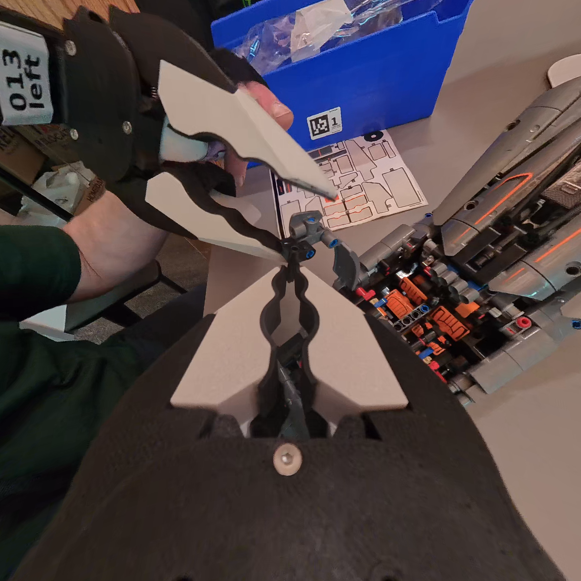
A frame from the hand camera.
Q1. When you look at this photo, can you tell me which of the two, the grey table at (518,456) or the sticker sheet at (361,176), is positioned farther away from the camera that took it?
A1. the sticker sheet

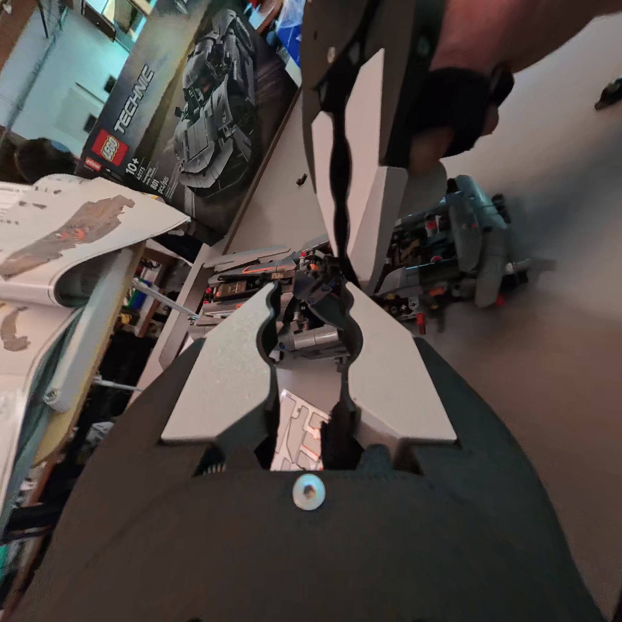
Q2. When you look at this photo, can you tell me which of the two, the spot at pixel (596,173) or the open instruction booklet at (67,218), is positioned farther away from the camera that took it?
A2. the open instruction booklet at (67,218)

